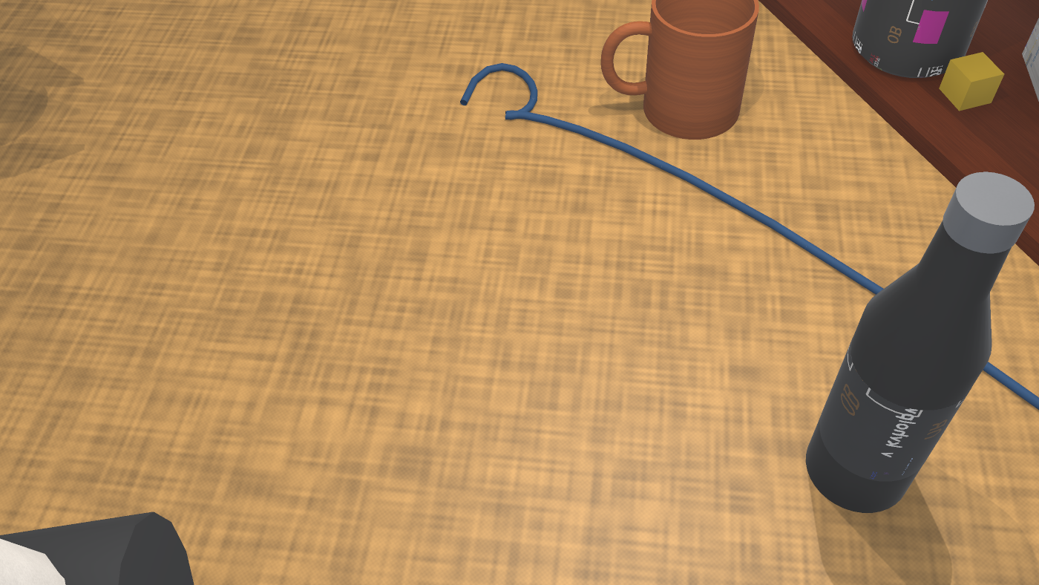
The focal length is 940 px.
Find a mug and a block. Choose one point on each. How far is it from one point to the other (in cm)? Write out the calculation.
Mug: at (690, 64), depth ≈ 68.6 cm
Block: at (971, 81), depth ≈ 70.5 cm
Offset across the image ≈ 21.5 cm
Depth offset = 70.5 - 68.6 = 1.9 cm
Distance = sqrt(offset across the image^2 + depth offset^2) = sqrt(21.5^2 + 1.9^2) = 21.6 cm
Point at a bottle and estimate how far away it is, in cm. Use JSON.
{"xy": [917, 352], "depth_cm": 42.9}
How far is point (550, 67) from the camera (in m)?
0.804
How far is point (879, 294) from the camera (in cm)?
45.5
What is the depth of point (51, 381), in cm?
62.4
